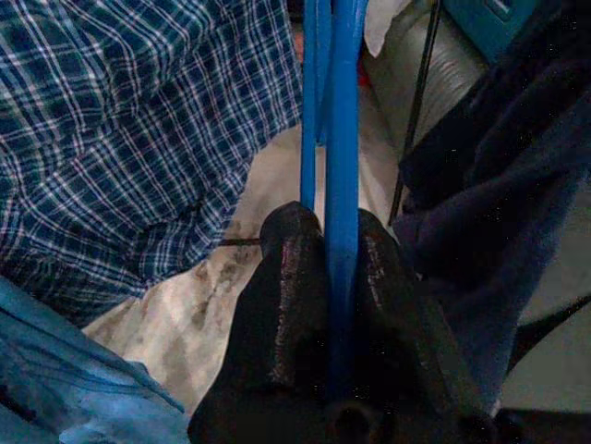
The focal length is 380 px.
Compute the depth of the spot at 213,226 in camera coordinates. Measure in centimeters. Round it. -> 36 cm.
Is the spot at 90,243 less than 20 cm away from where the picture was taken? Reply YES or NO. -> NO.
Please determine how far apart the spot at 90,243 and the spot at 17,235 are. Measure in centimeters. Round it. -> 5 cm.
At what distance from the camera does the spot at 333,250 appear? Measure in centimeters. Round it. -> 7 cm.
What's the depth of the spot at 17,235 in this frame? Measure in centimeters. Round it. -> 26 cm.
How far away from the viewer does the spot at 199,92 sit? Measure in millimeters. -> 299 mm.
